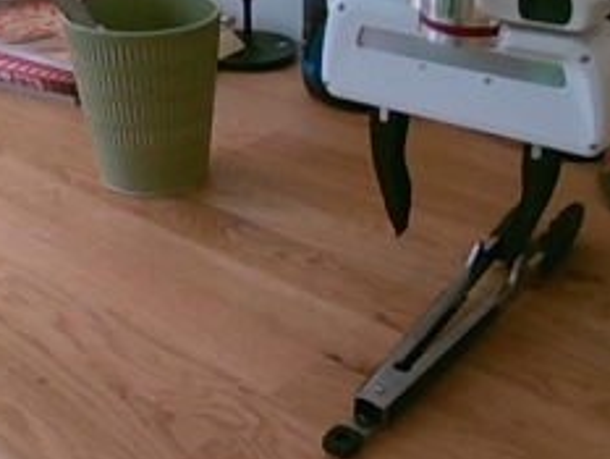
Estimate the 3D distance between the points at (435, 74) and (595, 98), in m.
0.104
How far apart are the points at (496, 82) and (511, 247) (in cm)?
11.5
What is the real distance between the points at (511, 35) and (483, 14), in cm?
2.1
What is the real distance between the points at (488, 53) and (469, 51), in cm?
1.2
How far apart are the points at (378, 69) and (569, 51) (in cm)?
13.3
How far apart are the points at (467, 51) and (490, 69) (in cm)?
1.9
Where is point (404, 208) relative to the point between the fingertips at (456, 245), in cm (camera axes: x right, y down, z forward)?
-3.6, -2.6, 0.7
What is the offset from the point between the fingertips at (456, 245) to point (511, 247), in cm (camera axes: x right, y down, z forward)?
3.0, 0.3, -3.8
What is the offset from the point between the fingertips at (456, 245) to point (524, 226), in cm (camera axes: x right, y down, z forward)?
3.6, -1.1, -5.1
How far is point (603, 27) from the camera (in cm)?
58.4
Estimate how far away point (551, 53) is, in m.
0.594
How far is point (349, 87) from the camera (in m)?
0.685
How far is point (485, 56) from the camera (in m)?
0.621
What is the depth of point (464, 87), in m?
0.636
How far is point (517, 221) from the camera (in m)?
0.666
